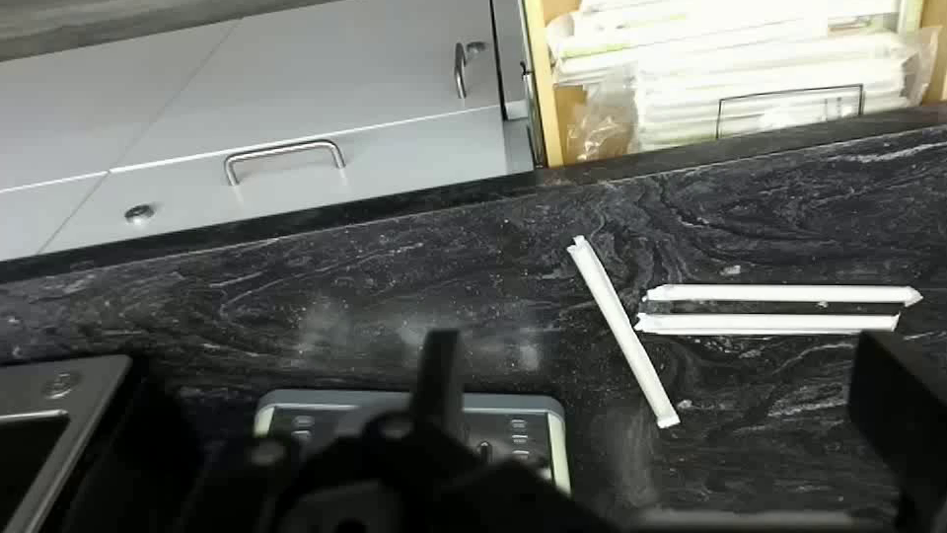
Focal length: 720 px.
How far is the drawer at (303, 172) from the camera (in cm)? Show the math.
Actual size ≈ 41.5 cm
Edges: (77, 212), (502, 138)
Size in pixels = √((502 - 77)² + (212 - 138)²) = 431 px
Depth = focal length · actual size / size in pixels = 720 · 41.5 / 431 = 69.3 cm
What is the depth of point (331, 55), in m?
0.983
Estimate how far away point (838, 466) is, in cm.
77.3
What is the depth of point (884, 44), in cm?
61.3
